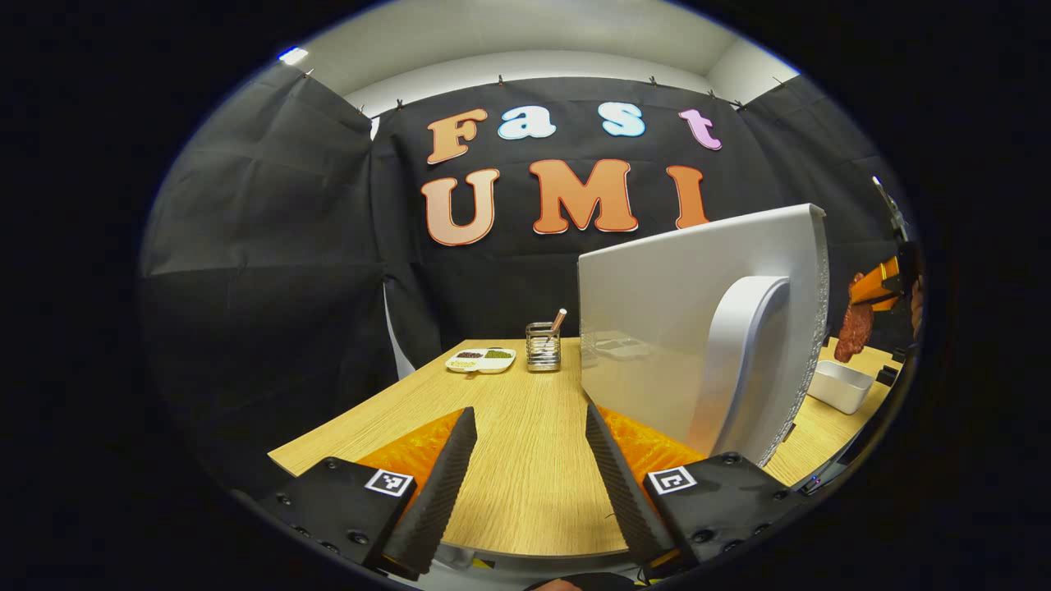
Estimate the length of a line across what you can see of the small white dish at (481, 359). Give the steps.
True size ≈ 17.2 cm
Opposite edges: (447, 361), (514, 361)
Apparent size = 514 − 447 = 67 px
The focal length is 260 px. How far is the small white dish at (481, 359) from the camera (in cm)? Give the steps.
Distance = focal length × true size ÷ apparent size = 260 × 17.2 ÷ 67 = 66.7 cm
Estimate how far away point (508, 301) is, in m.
0.93
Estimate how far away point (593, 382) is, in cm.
38.6
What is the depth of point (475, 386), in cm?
50.8
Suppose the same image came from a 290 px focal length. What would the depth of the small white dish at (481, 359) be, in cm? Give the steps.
Distance = focal length × true size ÷ apparent size = 290 × 17.2 ÷ 67 = 74.4 cm
